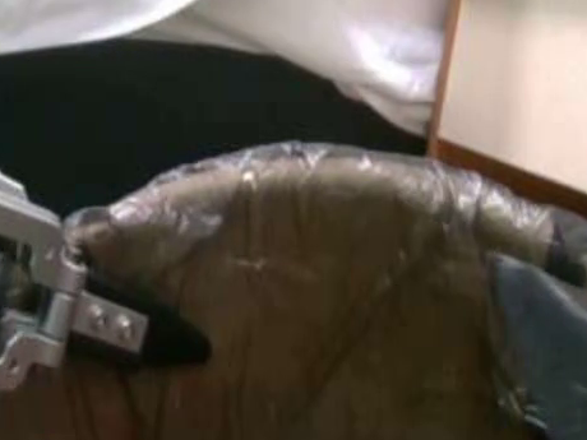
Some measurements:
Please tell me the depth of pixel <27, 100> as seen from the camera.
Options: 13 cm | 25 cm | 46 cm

46 cm

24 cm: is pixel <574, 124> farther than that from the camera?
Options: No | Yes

Yes

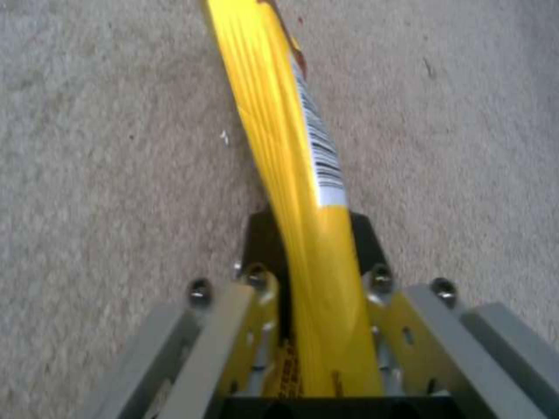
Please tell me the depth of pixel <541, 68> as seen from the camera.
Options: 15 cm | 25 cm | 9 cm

25 cm

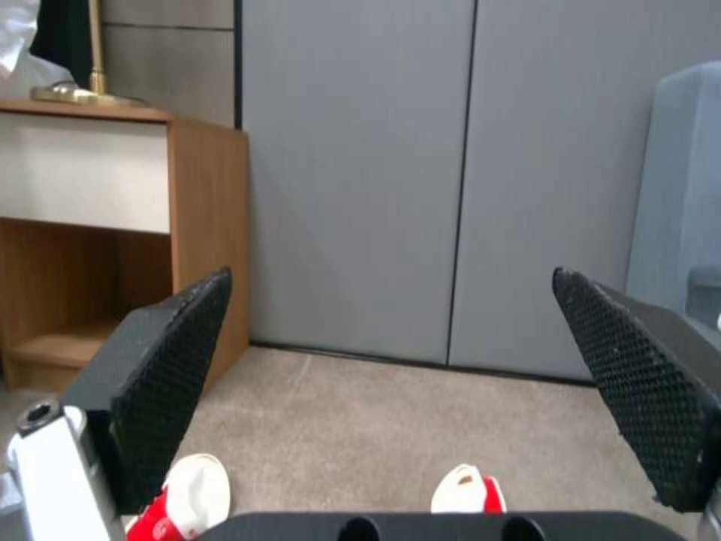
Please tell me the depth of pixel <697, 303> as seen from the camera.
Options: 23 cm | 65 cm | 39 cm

65 cm

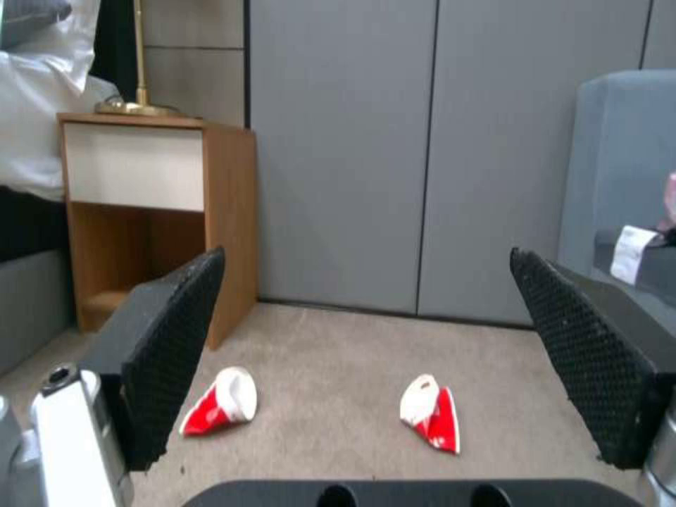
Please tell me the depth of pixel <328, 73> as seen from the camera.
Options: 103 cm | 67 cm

103 cm

